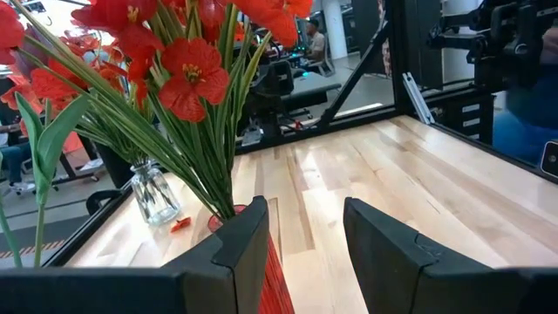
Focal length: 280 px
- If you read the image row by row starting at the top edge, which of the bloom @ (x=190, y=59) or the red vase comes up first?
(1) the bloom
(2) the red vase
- (1)
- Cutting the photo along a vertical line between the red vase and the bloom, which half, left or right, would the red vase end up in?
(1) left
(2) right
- (2)
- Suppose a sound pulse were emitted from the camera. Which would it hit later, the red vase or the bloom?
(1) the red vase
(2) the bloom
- (1)
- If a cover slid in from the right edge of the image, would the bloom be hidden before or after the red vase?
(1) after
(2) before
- (1)
